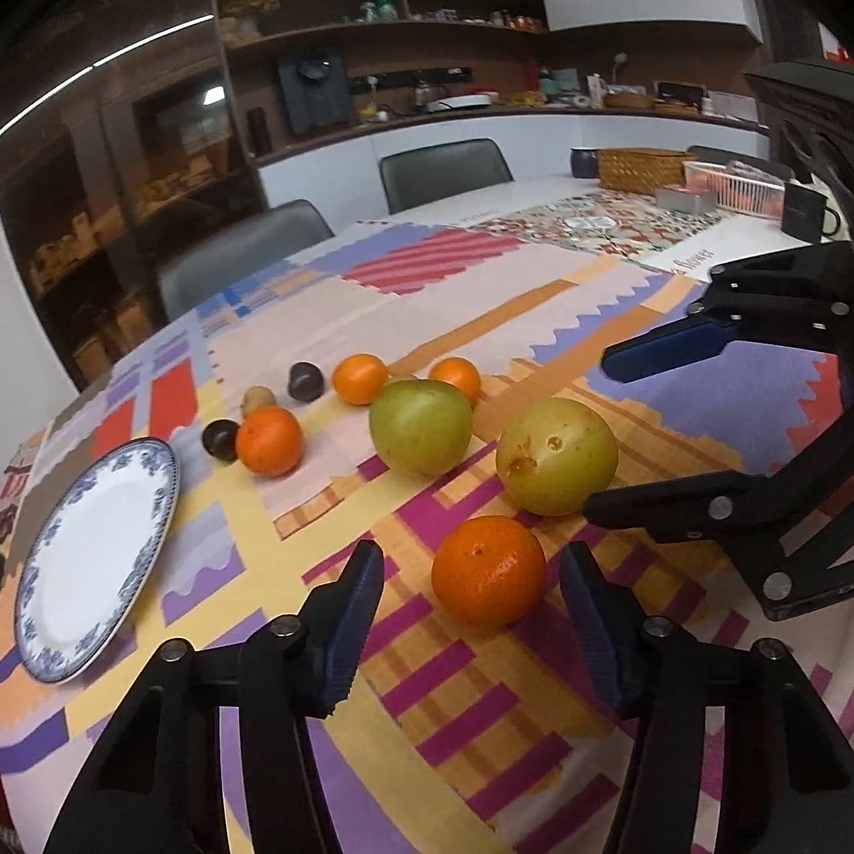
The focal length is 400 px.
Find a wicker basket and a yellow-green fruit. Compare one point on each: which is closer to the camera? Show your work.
Wicker basket: pixel (630, 170), depth ≈ 63.9 cm
Yellow-green fruit: pixel (558, 454), depth ≈ 14.2 cm
Depths: 14.2 < 63.9
Answer: yellow-green fruit
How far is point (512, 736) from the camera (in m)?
0.110
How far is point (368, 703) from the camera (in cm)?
12.4
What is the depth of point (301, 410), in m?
0.261
